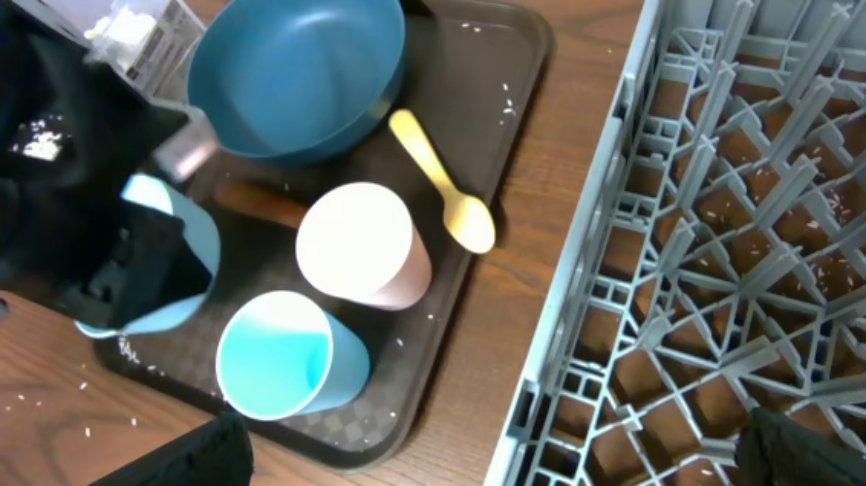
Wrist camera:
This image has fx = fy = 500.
TCP correction for the tray @ column 478, row 40 (m) ... left 0.009, up 0.077
lateral correction for the yellow spoon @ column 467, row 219 ... left
TCP to the yellow spoon along tool axis (m) ... 0.283
